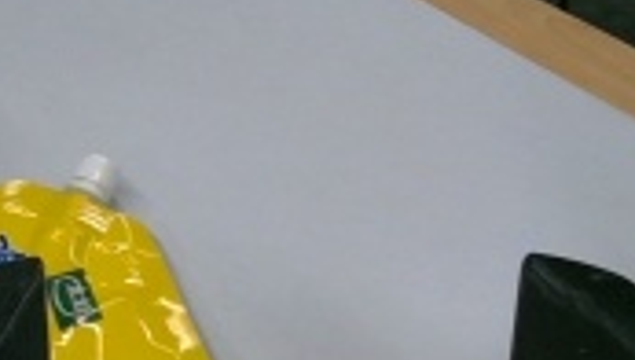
Is the spot at pixel x=60, y=339 at less than 0.4 m from the camera?
yes
Is the spot at pixel x=126, y=16 at less than 1 m from the camera?
yes
Is the spot at pixel x=100, y=53 at less than 0.2 m from the camera?
no
Is the spot at pixel x=295, y=233 at less than 0.5 m from the camera?
yes
Is the spot at pixel x=104, y=174 at less than 0.5 m from the camera?
yes
Is the spot at pixel x=100, y=170 at less than 0.23 m from the camera?
no
Tell me the distance from the viewpoint to the spot at pixel x=111, y=295. (in metres)
0.336 m
